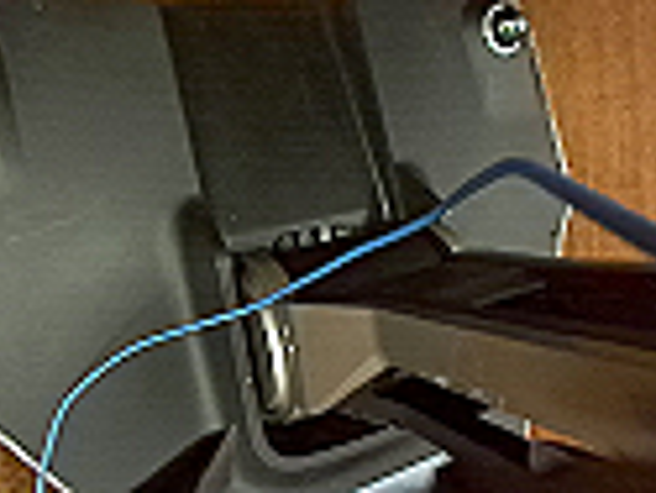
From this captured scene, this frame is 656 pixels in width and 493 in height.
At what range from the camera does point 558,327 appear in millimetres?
168

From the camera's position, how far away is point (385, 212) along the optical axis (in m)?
0.478

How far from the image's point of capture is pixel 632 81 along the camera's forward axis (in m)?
1.073

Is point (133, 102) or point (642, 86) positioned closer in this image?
point (133, 102)

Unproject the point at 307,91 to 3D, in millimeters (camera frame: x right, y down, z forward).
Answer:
(-21, -155, 476)

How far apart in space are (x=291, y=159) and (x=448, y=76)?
196mm

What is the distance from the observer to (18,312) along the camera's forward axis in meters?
0.330

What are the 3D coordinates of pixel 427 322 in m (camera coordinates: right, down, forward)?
(0.043, 0.033, 0.210)

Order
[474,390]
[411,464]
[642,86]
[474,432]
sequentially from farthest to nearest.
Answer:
[642,86] → [411,464] → [474,432] → [474,390]

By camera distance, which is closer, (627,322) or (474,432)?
(627,322)

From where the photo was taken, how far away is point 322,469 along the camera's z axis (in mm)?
391

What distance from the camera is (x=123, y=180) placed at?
36.6 cm

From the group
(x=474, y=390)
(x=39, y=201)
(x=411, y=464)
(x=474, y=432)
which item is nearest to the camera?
(x=474, y=390)

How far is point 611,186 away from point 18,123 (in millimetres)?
1099

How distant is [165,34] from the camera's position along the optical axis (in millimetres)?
394

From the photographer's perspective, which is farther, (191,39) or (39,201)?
(191,39)

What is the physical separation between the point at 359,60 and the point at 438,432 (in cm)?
36.9

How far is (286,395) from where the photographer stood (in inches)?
12.55

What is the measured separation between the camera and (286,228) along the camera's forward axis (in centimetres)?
44.4

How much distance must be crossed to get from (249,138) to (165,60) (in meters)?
0.098

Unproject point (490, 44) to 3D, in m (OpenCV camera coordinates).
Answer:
(0.176, -0.220, 0.526)

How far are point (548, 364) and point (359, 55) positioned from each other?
0.392 meters

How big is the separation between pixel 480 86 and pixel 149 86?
34.4cm
